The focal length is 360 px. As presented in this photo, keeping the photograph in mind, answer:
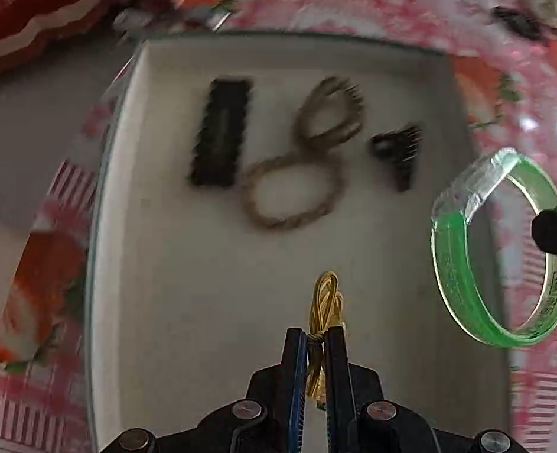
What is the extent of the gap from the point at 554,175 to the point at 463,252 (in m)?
0.21

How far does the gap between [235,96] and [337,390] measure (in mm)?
187

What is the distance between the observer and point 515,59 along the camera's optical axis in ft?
0.88

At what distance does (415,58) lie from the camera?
0.22 meters

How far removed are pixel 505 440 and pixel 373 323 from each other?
5.01 inches

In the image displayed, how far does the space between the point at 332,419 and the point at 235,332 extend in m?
0.11

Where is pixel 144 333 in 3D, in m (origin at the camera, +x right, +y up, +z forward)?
(-0.072, -0.055, 0.179)

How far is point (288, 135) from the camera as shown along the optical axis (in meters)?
0.22

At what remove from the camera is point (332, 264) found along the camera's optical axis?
19.3 centimetres

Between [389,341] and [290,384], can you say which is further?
[389,341]

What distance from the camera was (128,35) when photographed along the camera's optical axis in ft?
0.92

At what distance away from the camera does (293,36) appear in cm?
21.3

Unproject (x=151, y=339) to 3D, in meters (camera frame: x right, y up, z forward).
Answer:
(-0.068, -0.059, 0.178)

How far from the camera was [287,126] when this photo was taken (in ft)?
0.72

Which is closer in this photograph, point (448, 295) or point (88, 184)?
point (448, 295)

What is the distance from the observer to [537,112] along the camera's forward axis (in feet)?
0.81

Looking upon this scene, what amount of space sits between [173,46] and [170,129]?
5.7 centimetres

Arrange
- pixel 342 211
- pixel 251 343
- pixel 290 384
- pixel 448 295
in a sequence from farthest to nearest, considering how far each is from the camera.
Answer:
pixel 342 211 → pixel 251 343 → pixel 448 295 → pixel 290 384

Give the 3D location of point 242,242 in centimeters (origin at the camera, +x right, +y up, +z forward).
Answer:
(-1.9, -0.8, 19.5)

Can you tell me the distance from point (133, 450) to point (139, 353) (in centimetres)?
12.2

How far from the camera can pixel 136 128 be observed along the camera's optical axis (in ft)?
0.70

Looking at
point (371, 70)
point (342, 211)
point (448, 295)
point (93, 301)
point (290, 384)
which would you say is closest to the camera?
point (290, 384)
